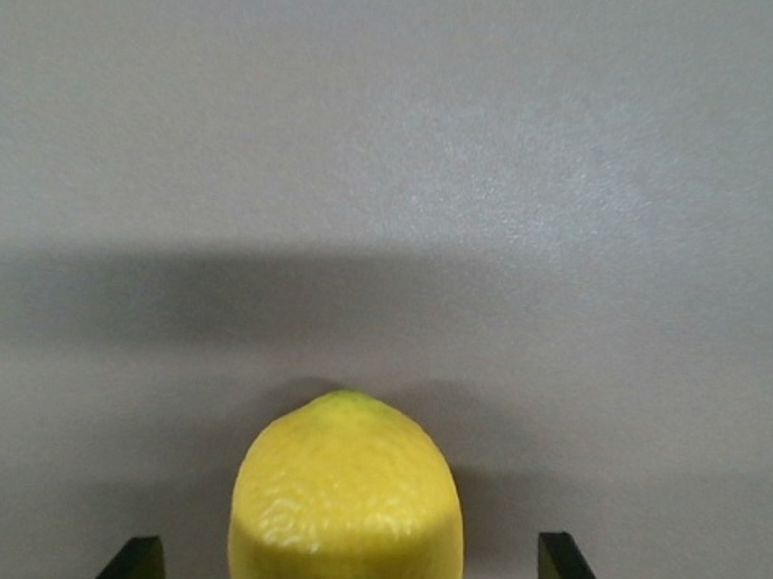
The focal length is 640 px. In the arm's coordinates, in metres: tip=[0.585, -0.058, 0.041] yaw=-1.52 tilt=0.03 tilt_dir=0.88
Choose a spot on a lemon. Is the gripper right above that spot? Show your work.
Lemon: pixel (348, 548)
Going straight down, the gripper lands at: (352, 543)
Gap right in the image ≈ -0.001 m
Gap up in the image ≈ 0.001 m
Image right, in the arm's axes = (cos(yaw), sin(yaw)) = (cos(-1.52), sin(-1.52)) = (0.051, -0.999)
Image up, in the arm's axes = (-sin(yaw), cos(yaw)) = (0.999, 0.051)
Move = gap right × image right + gap up × image up = -0.001 × (0.051, -0.999) + 0.001 × (0.999, 0.051) = (0.001, 0.001) m
Goal = tip + move = (0.585, -0.058) + (0.001, 0.001) = (0.586, -0.057) m
Distance to move = √(0.001² + 0.001²) = 0.001 m
Lined up (within 0.02 m)? 0.001 < 0.02, so yes
